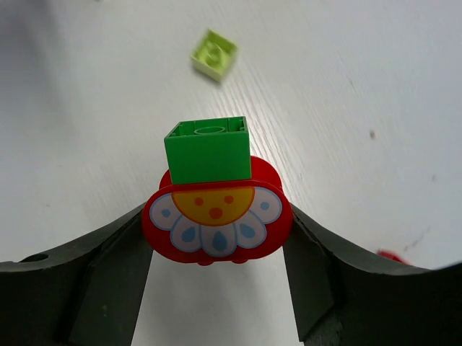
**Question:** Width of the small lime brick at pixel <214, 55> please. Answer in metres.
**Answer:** Maybe 0.034 m.

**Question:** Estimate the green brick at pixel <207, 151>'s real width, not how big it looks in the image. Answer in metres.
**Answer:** That'd be about 0.031 m.

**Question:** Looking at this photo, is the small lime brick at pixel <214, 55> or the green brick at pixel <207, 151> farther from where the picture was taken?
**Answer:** The small lime brick is further.

